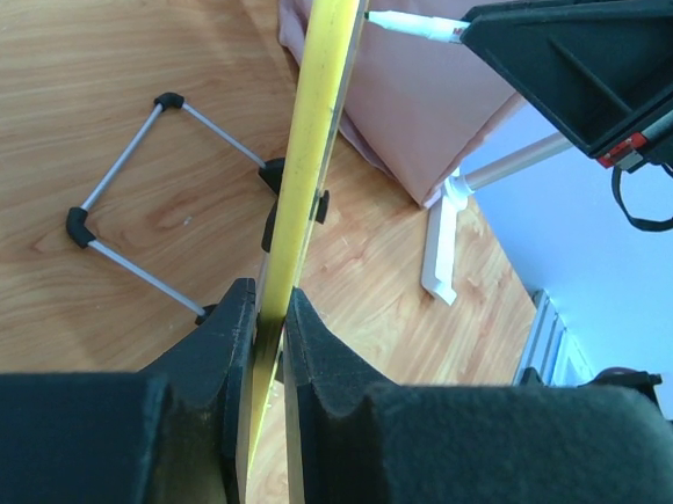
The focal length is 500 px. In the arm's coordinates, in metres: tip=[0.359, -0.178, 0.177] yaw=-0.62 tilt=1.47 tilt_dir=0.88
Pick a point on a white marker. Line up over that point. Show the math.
White marker: pixel (441, 29)
Where the gripper would land: (65, 397)
Offset right in the picture ≈ 0.061 m
Offset up in the picture ≈ 0.136 m
Picture right, in the arm's axes = (cos(yaw), sin(yaw)) = (cos(-0.62), sin(-0.62)) = (0.814, -0.581)
Picture up, in the arm's axes = (-sin(yaw), cos(yaw)) = (0.581, 0.814)
Move = offset right × picture right + offset up × picture up = 0.061 × (0.814, -0.581) + 0.136 × (0.581, 0.814) = (0.129, 0.075) m
New position = tip + move = (0.359, -0.178) + (0.129, 0.075) = (0.488, -0.103) m
Distance to move = √(0.129² + 0.075²) = 0.149 m
Already lined up (within 0.02 m)? 0.149 ≥ 0.02, so no
